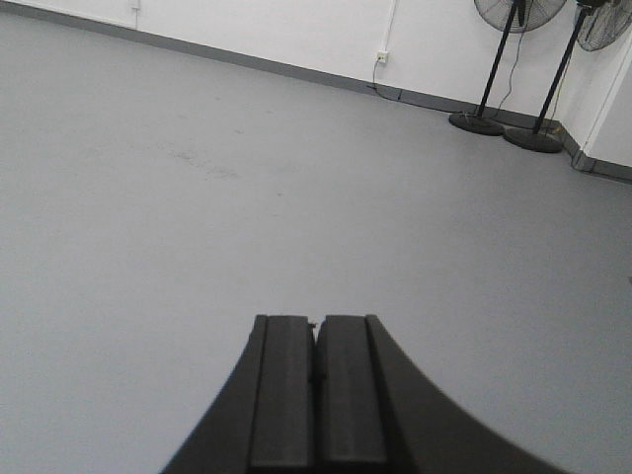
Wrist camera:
Which object has the greater depth, the point at (590, 163) or the point at (315, 318)?
The point at (590, 163).
Checking: how far is the point at (366, 456) from my camera right now?
Approx. 0.10 meters.
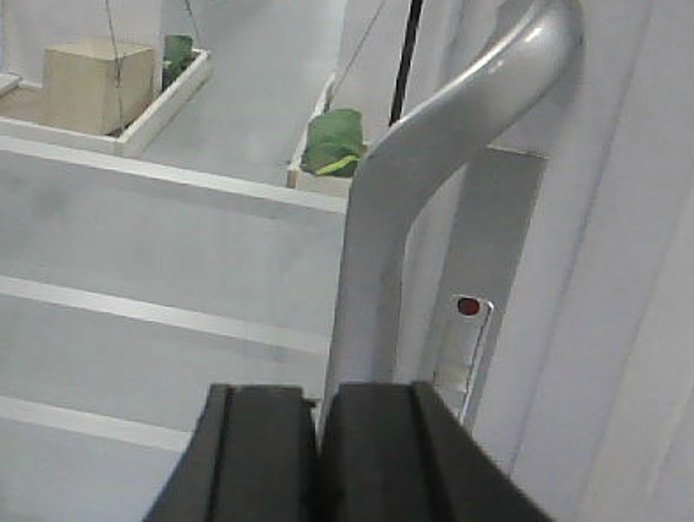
Which object has the greater depth, the point at (208, 424) or the point at (518, 166)?
The point at (518, 166).
Checking: how far is the point at (624, 133) from my camera right now?
Approx. 0.32 meters.
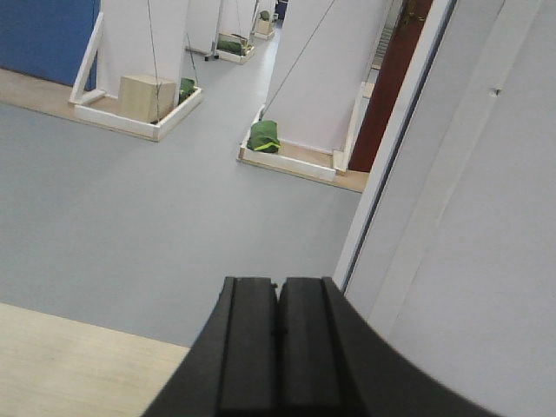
Which object has the greater depth, the point at (238, 218) or the point at (440, 161)?
The point at (238, 218).
Checking: how far is the point at (165, 126) from my camera right now?
Approx. 2.77 meters.
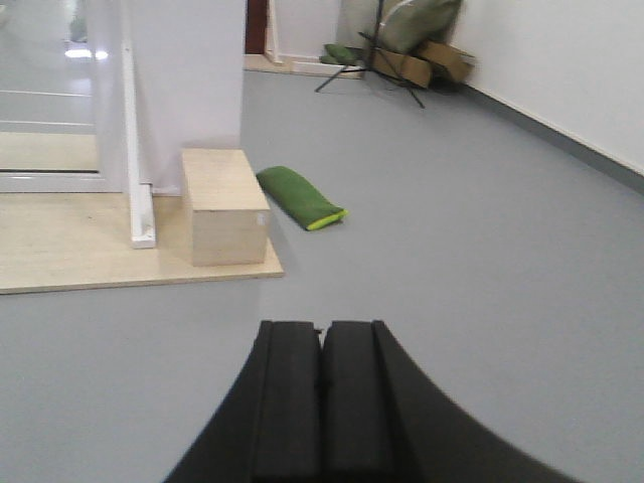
Which object has the greater depth, the point at (19, 263) or the point at (555, 90)?
The point at (555, 90).
Checking: how far is the point at (423, 316) from my camera right now?
Approx. 1.57 meters.
